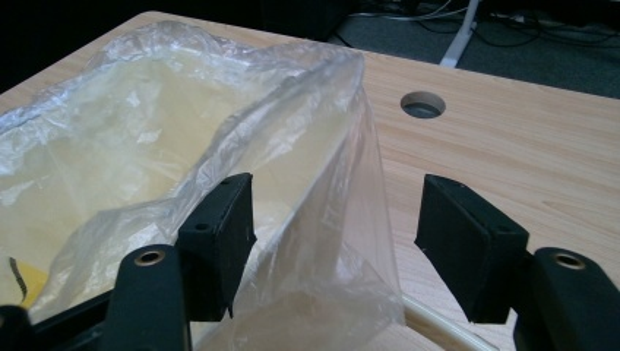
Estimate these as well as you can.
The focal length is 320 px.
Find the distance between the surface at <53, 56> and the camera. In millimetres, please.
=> 846
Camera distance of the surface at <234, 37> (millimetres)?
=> 504
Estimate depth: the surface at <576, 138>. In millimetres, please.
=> 313
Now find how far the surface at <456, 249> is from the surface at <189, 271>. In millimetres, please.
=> 65
